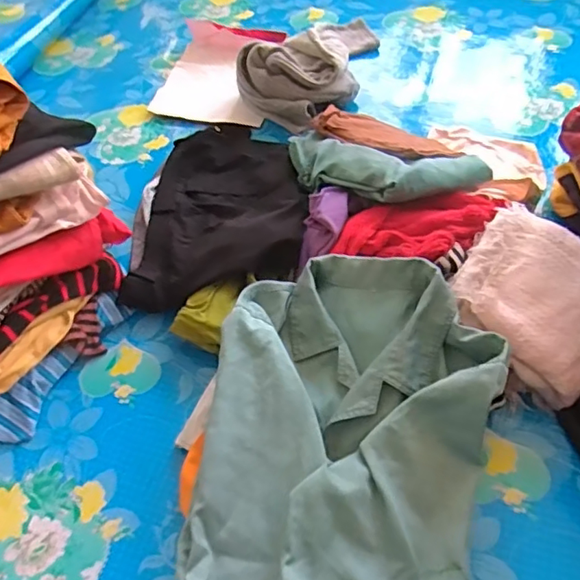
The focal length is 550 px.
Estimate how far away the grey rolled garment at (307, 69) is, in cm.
109.0
